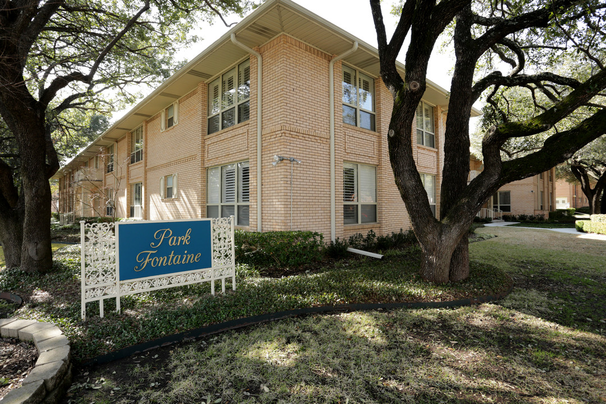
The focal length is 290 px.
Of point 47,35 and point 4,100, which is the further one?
point 47,35

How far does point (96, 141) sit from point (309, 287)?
1955cm

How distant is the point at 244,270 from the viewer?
6.30m

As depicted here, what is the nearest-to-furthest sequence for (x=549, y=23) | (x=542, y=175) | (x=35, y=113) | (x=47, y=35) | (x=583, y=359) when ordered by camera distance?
(x=583, y=359) < (x=549, y=23) < (x=35, y=113) < (x=47, y=35) < (x=542, y=175)

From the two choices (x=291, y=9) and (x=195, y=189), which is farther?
(x=195, y=189)

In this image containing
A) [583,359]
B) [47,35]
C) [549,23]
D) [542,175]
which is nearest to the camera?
[583,359]

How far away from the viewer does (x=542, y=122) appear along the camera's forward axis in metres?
4.92

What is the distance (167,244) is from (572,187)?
5856cm

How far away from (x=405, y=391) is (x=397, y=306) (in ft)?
7.20

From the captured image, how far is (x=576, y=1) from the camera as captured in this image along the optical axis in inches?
189

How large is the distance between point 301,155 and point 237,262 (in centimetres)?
328

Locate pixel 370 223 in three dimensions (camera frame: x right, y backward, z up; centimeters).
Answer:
(231, -989, -72)

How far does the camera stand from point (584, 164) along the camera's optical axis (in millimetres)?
19656

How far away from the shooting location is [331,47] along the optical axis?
8219 mm

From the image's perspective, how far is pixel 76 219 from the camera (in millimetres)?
20984

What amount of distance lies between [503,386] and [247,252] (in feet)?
17.6

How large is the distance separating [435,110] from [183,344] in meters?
13.5

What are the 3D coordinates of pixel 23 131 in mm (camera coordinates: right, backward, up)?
(-6058, -6230, 1525)

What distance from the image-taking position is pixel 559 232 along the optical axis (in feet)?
51.6

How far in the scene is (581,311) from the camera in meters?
4.59

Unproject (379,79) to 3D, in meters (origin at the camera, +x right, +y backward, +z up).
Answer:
(2.71, -10.17, 4.34)

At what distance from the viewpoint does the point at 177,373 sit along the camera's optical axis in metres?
2.94

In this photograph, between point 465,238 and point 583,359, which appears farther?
point 465,238
